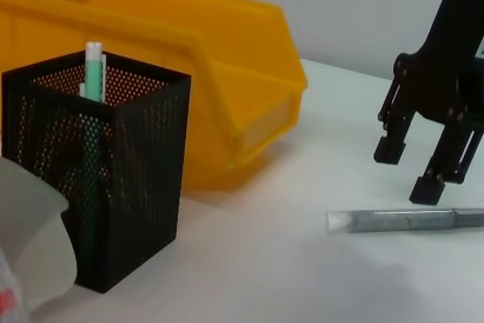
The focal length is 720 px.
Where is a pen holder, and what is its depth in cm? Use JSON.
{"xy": [111, 155], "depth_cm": 36.5}
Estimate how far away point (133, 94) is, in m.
0.436
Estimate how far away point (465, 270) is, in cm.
47.6
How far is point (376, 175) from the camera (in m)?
0.601
